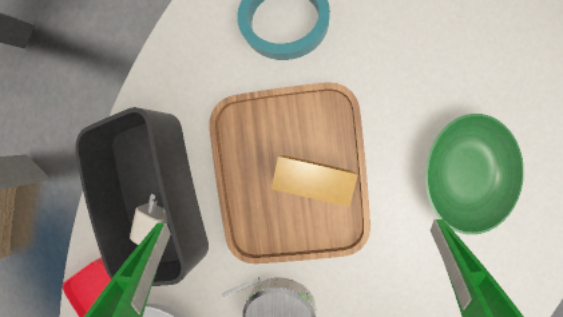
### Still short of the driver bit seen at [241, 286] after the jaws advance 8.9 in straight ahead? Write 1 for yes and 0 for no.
0

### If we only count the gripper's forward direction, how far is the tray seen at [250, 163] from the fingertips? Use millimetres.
Around 195 mm.

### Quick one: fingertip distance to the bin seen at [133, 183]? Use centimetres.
Around 30.6 cm.

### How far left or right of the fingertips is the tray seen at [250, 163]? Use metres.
Left 0.053 m.

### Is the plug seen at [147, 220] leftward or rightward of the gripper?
Left.

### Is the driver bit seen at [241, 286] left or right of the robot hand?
Left.

